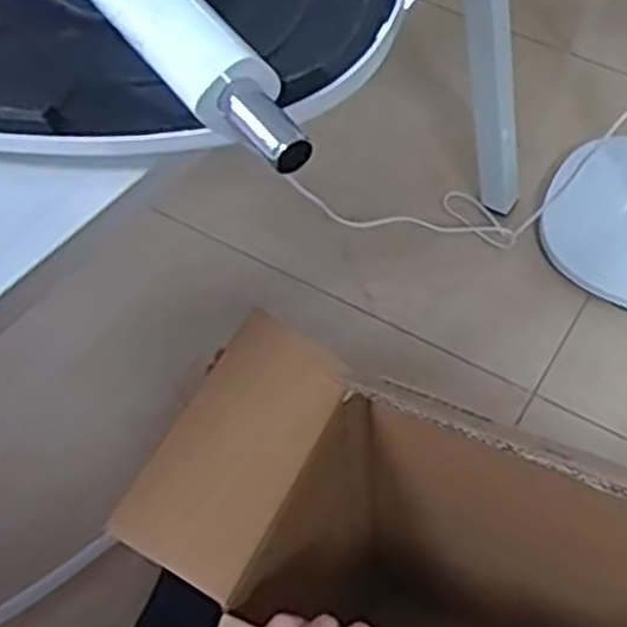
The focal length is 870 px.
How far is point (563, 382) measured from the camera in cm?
129.9

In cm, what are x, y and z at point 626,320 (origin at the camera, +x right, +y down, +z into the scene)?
(49.7, 1.3, 133.9)

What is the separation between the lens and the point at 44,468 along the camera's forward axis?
4.039ft

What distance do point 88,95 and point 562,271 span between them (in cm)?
97.2

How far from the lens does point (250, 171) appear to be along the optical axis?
1355mm

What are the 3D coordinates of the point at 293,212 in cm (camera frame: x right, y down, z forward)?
(-2.5, -16.4, 140.3)

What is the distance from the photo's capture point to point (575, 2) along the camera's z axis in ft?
6.513

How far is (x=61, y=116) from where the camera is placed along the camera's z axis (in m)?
0.548

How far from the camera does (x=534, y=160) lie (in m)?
2.260

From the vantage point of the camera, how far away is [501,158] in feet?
4.710

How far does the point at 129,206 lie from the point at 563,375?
0.903 m

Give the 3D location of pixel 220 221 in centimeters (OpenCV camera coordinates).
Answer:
(-13.4, -14.7, 140.0)

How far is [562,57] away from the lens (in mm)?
2084

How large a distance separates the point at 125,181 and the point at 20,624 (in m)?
0.772

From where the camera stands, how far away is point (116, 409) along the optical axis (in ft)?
4.134
